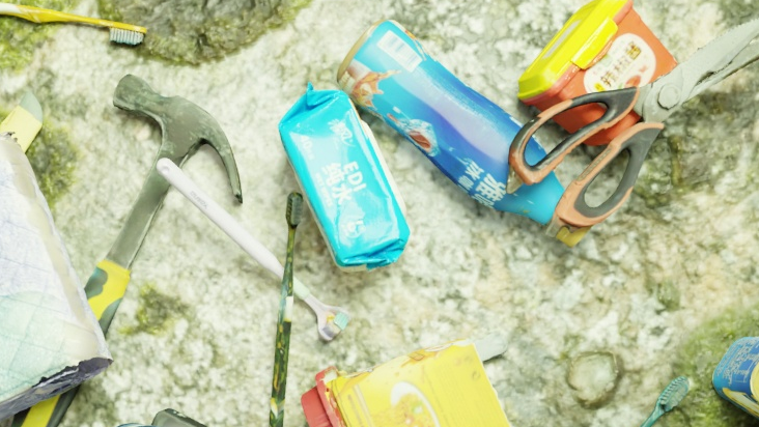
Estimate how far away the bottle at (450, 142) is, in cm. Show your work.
Endpoints: (353, 45), (584, 233)
Real span: about 22.2 cm
Span in the image = sqrt((584 - 353)^2 + (233 - 45)^2) = 298 px
Focal length: about 950 px
Depth = focal length * real span / span in the image = 950 * 22.2 / 298 = 70.8 cm
